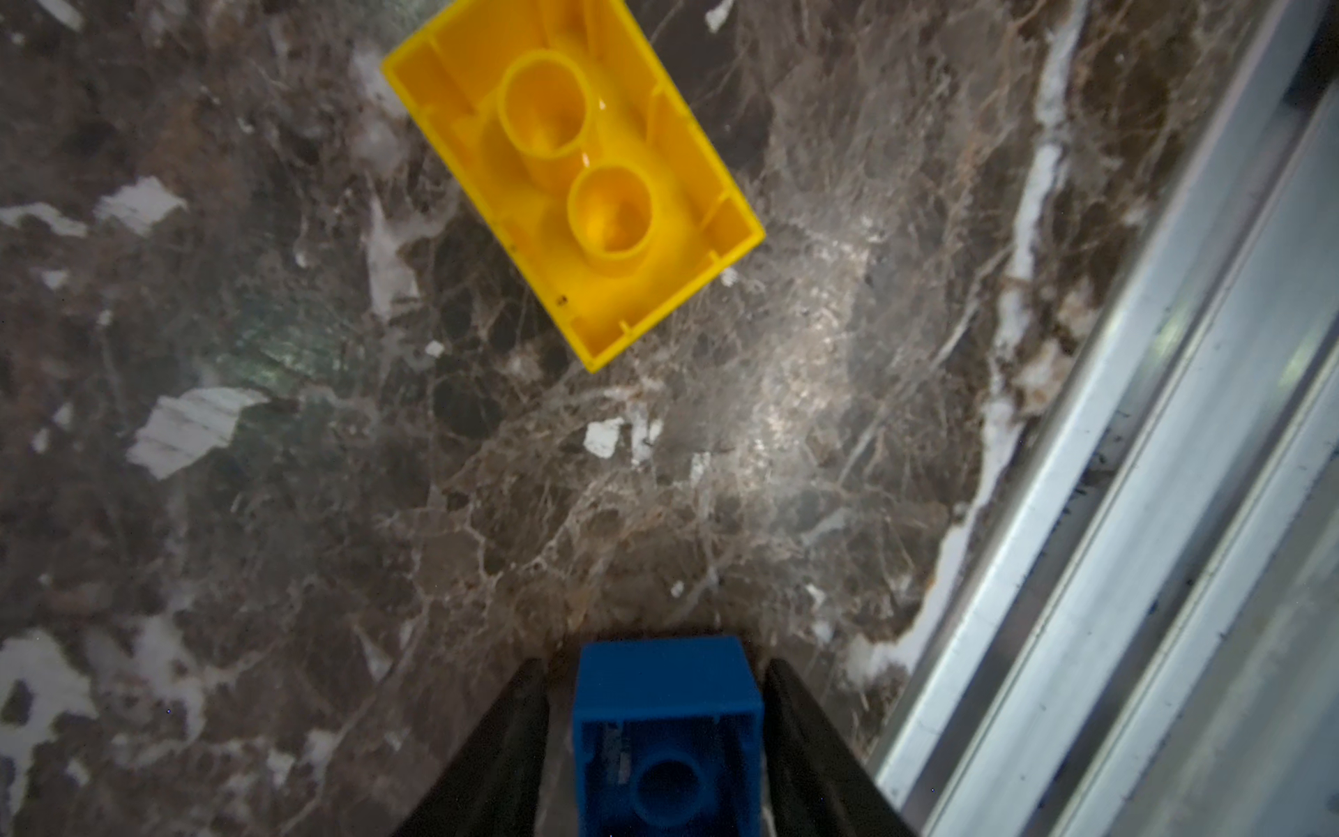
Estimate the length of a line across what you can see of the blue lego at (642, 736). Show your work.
Physical span ≈ 3.1 cm
Edge pixels: (572, 736), (761, 736)
Span in pixels = 761 − 572 = 189 px
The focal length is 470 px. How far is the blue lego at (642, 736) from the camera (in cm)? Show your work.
Depth = focal length × physical span / span in pixels = 470 × 3.1 / 189 = 7.7 cm
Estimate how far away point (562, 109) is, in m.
0.074
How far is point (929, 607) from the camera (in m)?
0.103
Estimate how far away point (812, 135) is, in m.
0.089
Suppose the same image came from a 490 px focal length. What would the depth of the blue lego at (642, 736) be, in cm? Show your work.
Depth = focal length × physical span / span in pixels = 490 × 3.1 / 189 = 8.0 cm
